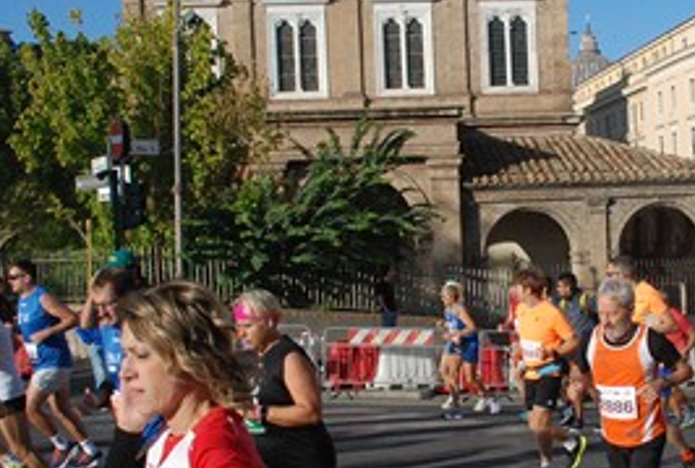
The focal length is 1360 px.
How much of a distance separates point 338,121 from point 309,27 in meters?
4.13

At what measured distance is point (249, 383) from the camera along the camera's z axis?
3726mm

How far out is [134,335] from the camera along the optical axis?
3.64m

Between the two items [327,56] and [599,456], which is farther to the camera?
[327,56]

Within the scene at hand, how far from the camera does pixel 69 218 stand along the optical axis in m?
32.6

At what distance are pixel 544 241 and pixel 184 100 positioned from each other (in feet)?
36.8

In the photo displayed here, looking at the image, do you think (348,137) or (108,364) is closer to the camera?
(108,364)

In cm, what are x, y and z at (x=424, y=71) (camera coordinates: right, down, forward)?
(227, -474, 4006)

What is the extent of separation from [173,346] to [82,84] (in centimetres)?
2768

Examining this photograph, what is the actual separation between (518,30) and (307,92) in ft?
21.2

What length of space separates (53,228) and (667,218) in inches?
801

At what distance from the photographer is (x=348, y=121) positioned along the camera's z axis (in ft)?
122

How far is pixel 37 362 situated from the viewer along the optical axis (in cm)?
1267

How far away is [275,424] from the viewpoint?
7.34 metres

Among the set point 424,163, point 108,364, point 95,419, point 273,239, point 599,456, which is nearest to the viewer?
point 108,364

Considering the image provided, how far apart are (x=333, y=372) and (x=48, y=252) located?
13370 millimetres

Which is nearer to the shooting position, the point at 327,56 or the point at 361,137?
the point at 361,137

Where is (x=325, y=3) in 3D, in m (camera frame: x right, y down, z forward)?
(-0.60, -6.61, 39.80)

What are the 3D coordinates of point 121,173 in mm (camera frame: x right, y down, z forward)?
(-3329, -884, 20803)

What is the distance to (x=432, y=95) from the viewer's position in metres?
40.0

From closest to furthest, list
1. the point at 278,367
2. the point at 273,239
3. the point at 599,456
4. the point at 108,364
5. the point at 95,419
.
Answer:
the point at 278,367 → the point at 108,364 → the point at 599,456 → the point at 95,419 → the point at 273,239

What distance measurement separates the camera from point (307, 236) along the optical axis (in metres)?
29.4

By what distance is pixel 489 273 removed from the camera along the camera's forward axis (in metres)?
31.9
